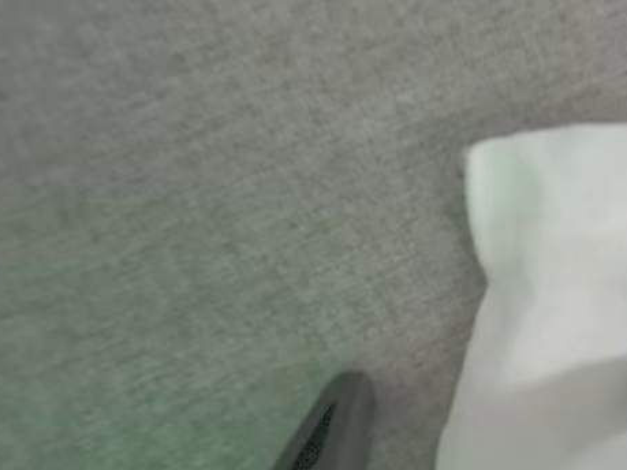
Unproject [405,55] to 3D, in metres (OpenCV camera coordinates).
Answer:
(0.018, -0.036, 0.135)

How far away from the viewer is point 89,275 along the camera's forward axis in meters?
0.128

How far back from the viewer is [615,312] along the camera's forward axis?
0.111 m

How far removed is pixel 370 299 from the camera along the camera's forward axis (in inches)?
4.91

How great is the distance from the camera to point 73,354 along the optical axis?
0.412ft

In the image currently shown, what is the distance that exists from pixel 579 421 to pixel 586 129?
0.053 m

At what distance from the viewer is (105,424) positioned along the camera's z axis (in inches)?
4.83

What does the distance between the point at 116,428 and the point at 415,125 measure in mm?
75

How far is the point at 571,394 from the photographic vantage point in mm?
108

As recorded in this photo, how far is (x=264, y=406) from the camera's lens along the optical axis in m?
0.122

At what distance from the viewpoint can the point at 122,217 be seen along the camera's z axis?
13.0 centimetres

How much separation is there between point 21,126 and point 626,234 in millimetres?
108

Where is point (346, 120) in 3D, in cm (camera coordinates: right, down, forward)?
(0.6, -2.2, 13.2)

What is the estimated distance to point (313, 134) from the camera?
0.132 m

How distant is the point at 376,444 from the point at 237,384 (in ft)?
0.086

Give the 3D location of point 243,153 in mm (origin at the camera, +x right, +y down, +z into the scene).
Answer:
(-12, -15, 132)
